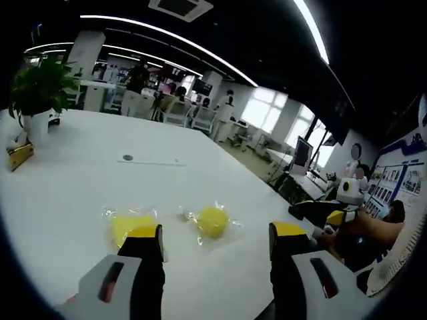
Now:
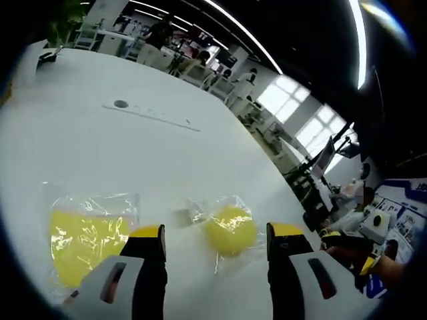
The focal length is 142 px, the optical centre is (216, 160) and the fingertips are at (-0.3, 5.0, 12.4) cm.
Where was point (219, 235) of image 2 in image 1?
[205, 225]
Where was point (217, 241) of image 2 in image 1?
[203, 227]
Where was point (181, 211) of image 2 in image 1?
[180, 214]
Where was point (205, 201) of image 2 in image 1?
[195, 208]
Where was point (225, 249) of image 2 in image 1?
[210, 234]
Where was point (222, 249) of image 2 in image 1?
[208, 232]
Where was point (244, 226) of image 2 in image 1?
[220, 217]
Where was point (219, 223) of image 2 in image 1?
[204, 217]
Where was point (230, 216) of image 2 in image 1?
[209, 212]
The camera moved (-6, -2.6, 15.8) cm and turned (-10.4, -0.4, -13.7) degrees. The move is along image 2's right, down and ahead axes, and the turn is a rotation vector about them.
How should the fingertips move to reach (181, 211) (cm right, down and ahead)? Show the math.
In image 1: (180, 214)
Lens distortion: too large to triangulate
Depth ≈ 20.0 cm
Right of the camera ≈ -5.2 cm
Down from the camera ≈ 7.7 cm
Offset = (right, down, depth) - fingertips = (-5.2, 7.7, 20.0) - (-0.3, 5.0, 12.4) = (-4.9, 2.7, 7.6) cm
Between the fingers? no
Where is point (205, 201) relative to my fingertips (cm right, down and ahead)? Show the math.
In image 1: (195, 208)
Lens distortion: too large to triangulate
Depth ≈ 24.5 cm
Right of the camera ≈ -2.0 cm
Down from the camera ≈ 7.4 cm
Offset = (right, down, depth) - fingertips = (-2.0, 7.4, 24.5) - (-0.3, 5.0, 12.4) = (-1.7, 2.4, 12.1) cm
Between the fingers? no
